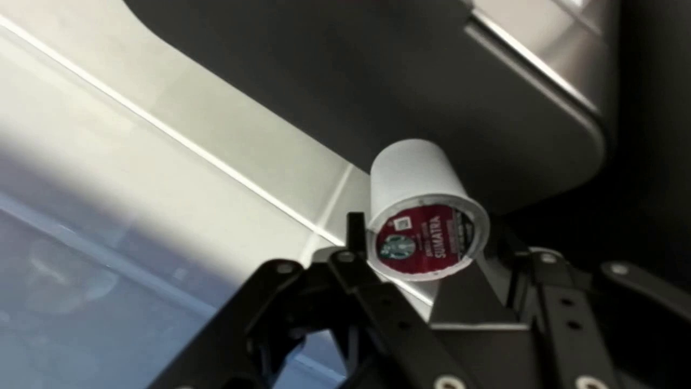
Quick one: depth of the coffee pod at <418, 175>, in inches?
=> Approx. 6.1 inches
how far apart the coffee pod at <418, 175> and the point at <205, 243>
(Unit: inches)
=> Approx. 8.3 inches
Estimate depth: the point at <32, 365>. (Unit: inches)
=> Approx. 9.5 inches
Compute the depth of the point at <205, 243> in camera coordinates. (Unit: inches)
=> Approx. 12.1 inches
